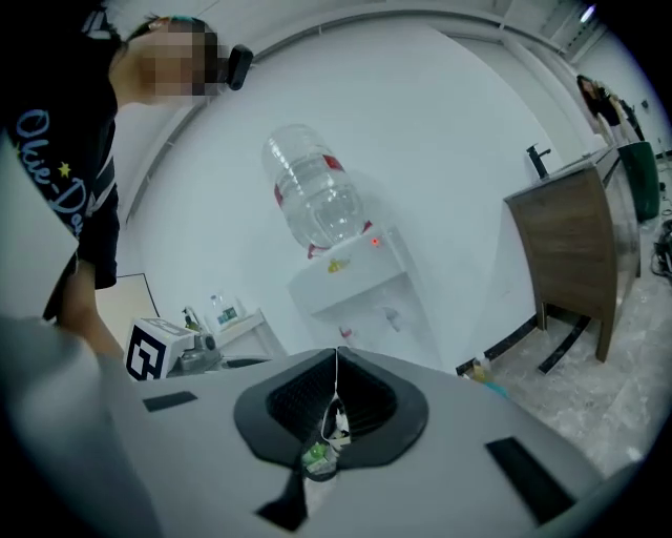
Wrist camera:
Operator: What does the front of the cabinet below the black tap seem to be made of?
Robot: Wood or a wood-look board.
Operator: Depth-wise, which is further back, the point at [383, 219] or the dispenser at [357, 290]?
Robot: point at [383, 219]
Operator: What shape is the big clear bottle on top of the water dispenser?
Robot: It is roughly cylindrical, with rounded ends.
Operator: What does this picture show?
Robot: A wide-angle view over a gripper shows a white room with a water dispenser against the wall, a person in a dark shirt on the left, and a cabinet with a tap on the right.
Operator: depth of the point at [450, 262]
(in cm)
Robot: 57.9
